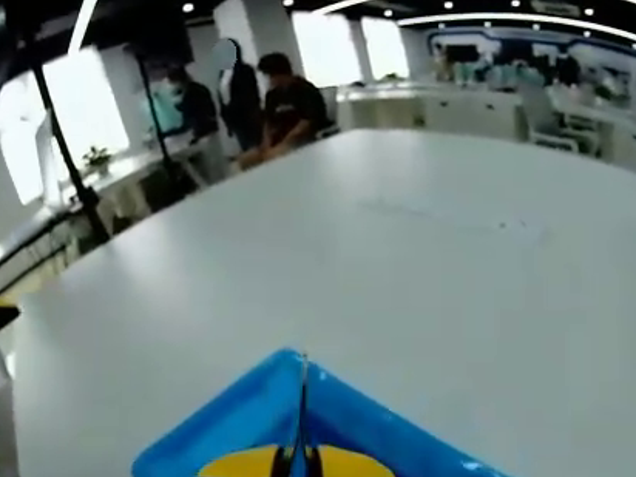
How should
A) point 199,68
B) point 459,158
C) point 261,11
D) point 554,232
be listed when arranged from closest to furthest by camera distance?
1. point 554,232
2. point 459,158
3. point 261,11
4. point 199,68

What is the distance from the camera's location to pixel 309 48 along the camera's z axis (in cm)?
470.5

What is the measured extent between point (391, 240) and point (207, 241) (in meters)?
0.29

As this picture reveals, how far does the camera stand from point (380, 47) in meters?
5.63

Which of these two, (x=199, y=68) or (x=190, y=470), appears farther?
(x=199, y=68)

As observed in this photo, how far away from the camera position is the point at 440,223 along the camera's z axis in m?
0.42

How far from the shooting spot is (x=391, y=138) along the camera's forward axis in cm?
97.9

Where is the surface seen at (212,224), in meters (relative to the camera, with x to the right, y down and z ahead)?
(-0.192, -0.028, 0.574)

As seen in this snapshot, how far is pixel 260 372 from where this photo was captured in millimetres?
180

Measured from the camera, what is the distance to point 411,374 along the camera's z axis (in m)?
0.22

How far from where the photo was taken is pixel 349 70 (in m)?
5.37

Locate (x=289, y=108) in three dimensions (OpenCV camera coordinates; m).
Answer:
(-0.170, -0.846, 1.992)

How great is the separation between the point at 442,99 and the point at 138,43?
2.21 m

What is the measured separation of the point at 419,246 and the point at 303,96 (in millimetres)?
1876

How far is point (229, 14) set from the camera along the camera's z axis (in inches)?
127.45

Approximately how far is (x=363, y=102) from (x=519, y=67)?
3052 millimetres

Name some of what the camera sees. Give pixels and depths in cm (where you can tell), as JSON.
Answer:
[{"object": "tweezers", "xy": [303, 409]}, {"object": "container", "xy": [207, 436], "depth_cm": 15.6}]

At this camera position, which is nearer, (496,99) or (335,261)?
(335,261)
